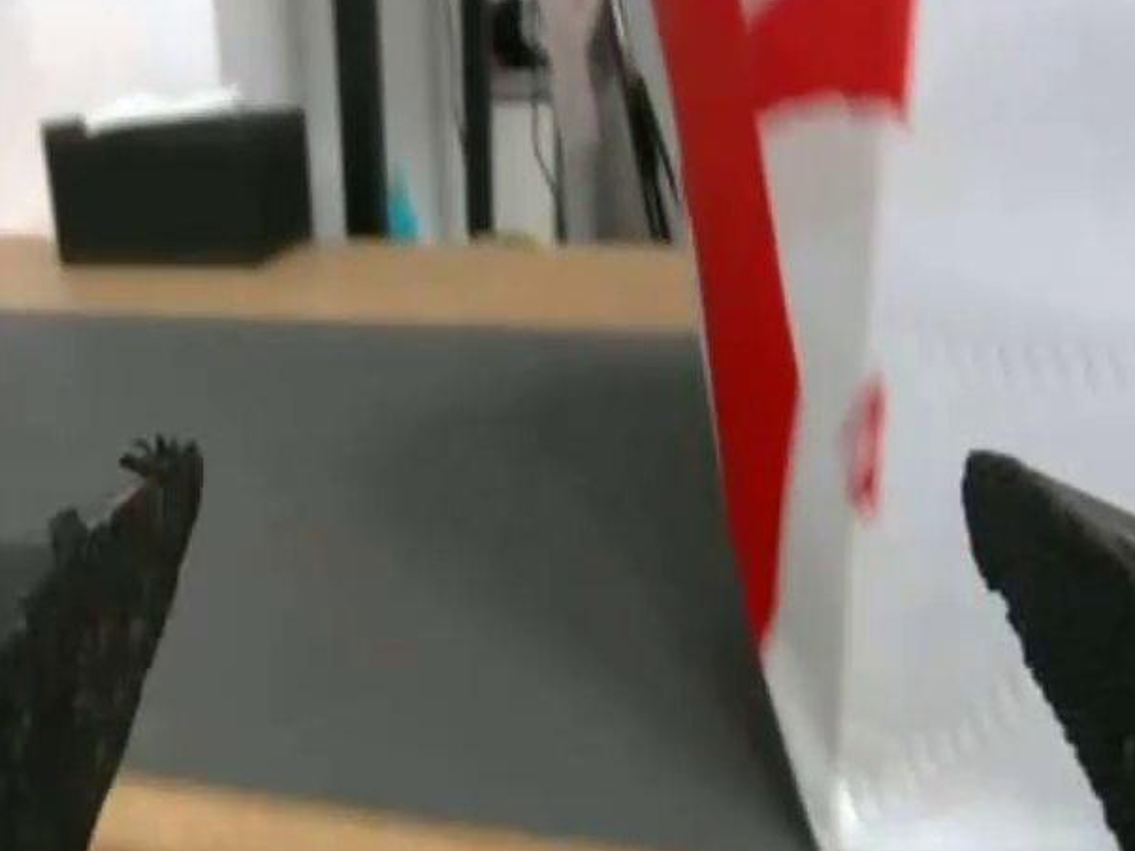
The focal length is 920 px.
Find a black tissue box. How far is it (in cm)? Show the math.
Position in the image: (204, 187)
Endpoints: (52, 196), (310, 182)
Apparent span = √((310 − 52)² + (196 − 182)²) = 258 px
Real span ≈ 22.6 cm
Depth = focal length × real span ÷ apparent span = 920 × 22.6 ÷ 258 = 80.6 cm
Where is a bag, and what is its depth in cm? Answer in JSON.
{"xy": [1045, 74], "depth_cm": 18.9}
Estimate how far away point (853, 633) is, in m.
0.230
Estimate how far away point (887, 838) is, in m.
0.242
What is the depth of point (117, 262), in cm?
82.0
